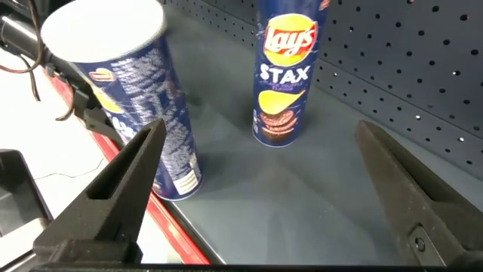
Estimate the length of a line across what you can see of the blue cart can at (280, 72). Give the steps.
Real size ≈ 5.6 cm
Endpoints: (255, 71), (311, 74)
Size in pixels = √((311 − 255)² + (74 − 71)²) = 56 px
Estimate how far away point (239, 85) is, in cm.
40.9
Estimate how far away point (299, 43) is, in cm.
20.2
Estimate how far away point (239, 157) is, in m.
0.322
